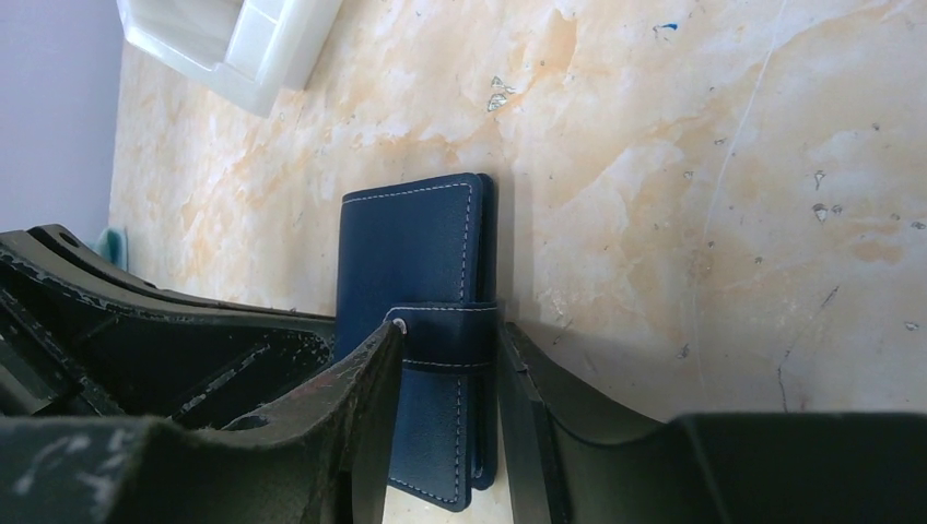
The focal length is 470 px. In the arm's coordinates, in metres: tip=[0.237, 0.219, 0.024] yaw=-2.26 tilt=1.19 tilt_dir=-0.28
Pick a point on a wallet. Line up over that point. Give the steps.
Wallet: pixel (417, 245)
Going straight down, the gripper lands at: (451, 330)
Error right in the image: about -0.013 m
Error up in the image: about 0.028 m
Image right, in the arm's axes = (cos(yaw), sin(yaw)) = (cos(-2.26), sin(-2.26)) = (-0.636, -0.772)
Image up, in the arm's axes = (-sin(yaw), cos(yaw)) = (0.772, -0.636)
Move = error right * image right + error up * image up = -0.013 * (-0.636, -0.772) + 0.028 * (0.772, -0.636) = (0.030, -0.008) m
Target = tip + move = (0.237, 0.219) + (0.030, -0.008) = (0.267, 0.211) m
Distance to move = sqrt(0.030^2 + (-0.008)^2) = 0.031 m
Already lined up (within 0.02 m)? 0.031 >= 0.02, so no
